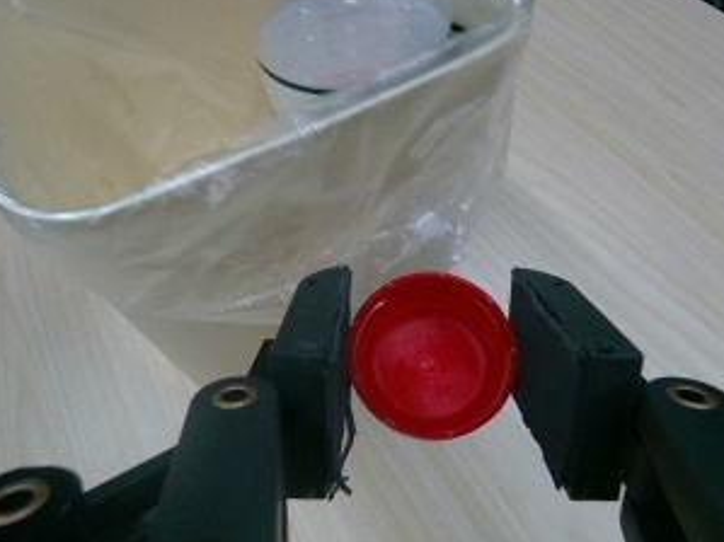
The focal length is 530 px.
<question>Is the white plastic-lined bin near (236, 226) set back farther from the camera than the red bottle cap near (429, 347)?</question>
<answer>yes</answer>
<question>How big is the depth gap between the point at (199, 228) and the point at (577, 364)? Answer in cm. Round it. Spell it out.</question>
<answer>six centimetres</answer>
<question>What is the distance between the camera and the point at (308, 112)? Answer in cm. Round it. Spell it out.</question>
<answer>thirteen centimetres</answer>
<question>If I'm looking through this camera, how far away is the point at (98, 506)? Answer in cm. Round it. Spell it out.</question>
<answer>six centimetres</answer>
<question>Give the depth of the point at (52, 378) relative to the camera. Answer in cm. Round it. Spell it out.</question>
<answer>twenty-five centimetres</answer>
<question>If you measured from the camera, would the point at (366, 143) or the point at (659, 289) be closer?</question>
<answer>the point at (366, 143)</answer>
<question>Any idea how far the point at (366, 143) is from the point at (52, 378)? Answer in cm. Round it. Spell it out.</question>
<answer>twenty centimetres</answer>
